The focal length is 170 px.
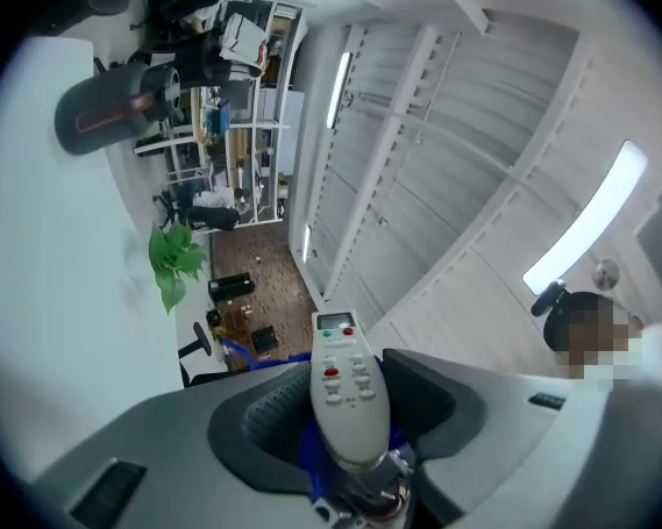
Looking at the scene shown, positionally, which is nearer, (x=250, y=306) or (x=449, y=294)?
(x=449, y=294)

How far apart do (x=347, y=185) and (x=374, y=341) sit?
113.22 inches

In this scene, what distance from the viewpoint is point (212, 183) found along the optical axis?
2.11m

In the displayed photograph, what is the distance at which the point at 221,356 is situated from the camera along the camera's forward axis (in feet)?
9.35

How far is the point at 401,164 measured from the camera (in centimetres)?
185.7

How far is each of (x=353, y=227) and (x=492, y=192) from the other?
6.413ft

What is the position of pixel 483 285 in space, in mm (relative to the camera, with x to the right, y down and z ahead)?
(1444, 198, 1319)

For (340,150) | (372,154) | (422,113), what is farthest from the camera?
(340,150)

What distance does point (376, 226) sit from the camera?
2.50 m

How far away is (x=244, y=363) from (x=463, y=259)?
3938mm

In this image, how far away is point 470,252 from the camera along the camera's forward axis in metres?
1.39

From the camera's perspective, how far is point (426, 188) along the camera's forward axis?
168.8 cm

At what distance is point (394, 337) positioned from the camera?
8.446 ft

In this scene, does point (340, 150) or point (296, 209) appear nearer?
point (340, 150)

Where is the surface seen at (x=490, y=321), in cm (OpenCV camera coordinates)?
(155.0, 56.2, 128.2)

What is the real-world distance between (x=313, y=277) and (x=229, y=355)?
284.8 cm

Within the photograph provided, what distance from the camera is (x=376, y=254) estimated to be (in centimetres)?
263.5

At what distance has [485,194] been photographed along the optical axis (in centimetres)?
117.5

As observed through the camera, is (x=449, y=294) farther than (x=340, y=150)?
No

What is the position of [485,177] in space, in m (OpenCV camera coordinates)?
(1.353, -0.789, 1.127)

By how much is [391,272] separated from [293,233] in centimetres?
311.3

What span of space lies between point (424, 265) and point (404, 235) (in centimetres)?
46.0

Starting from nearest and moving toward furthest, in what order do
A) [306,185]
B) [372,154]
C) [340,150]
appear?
[372,154] → [340,150] → [306,185]
